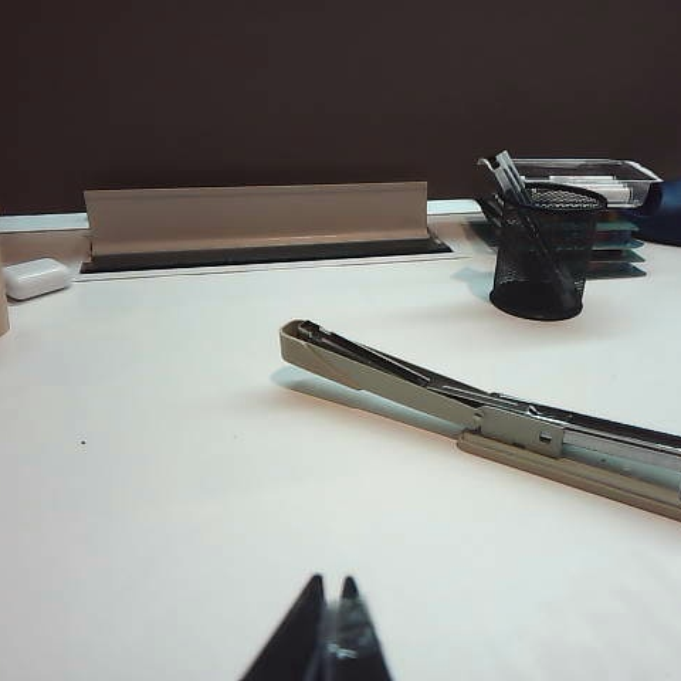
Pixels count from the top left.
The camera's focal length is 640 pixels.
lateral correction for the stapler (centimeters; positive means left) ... -8
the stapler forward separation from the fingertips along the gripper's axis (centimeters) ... 24
